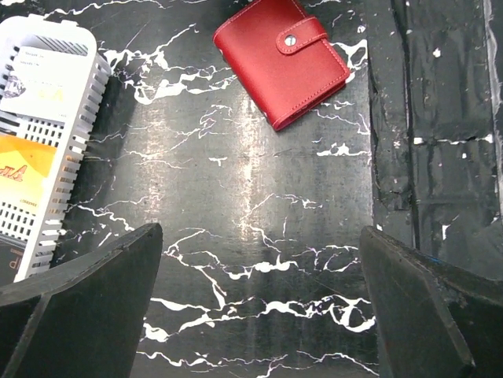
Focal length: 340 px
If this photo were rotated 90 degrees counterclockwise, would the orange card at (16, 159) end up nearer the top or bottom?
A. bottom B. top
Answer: A
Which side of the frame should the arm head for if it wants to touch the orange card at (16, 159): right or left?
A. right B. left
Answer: B
